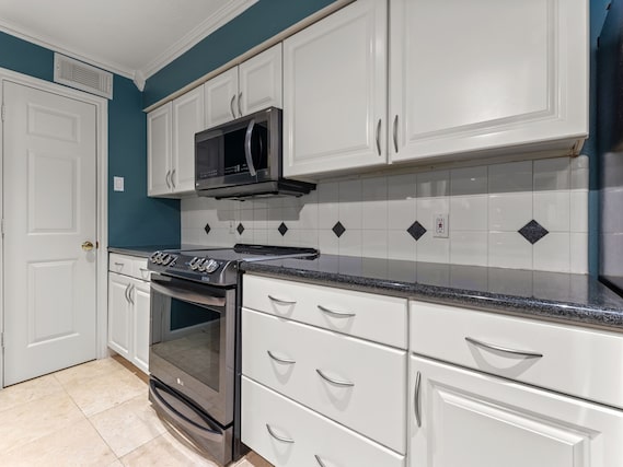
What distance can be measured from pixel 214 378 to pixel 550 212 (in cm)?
161

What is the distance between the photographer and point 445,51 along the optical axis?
1133 mm

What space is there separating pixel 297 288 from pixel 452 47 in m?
1.07

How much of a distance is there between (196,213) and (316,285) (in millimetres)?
2040

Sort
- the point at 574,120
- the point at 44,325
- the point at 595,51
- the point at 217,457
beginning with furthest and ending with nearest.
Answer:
the point at 44,325
the point at 217,457
the point at 595,51
the point at 574,120

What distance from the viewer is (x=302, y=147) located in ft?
5.18

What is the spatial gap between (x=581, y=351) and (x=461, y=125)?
79 cm

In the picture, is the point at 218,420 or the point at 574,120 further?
the point at 218,420

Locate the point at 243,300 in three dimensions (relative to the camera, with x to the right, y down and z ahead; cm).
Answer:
(-31, 31, 142)

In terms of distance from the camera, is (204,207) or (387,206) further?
(204,207)

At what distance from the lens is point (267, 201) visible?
221 cm

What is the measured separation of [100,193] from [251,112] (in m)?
1.62

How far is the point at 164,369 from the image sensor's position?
68.1 inches

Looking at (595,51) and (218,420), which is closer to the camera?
(595,51)

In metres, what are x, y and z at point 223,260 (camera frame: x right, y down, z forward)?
(-0.40, 0.13, 1.41)

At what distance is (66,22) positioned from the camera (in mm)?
2123

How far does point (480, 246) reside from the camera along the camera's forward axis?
53.0 inches

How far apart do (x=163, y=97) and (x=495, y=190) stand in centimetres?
263

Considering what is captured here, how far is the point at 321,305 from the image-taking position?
1.14 meters

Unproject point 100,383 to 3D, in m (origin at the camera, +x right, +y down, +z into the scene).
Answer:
(-1.50, 1.06, 2.19)

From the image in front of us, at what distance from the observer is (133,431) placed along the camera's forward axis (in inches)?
65.7

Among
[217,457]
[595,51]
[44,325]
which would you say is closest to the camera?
[595,51]

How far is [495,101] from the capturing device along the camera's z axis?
105 centimetres
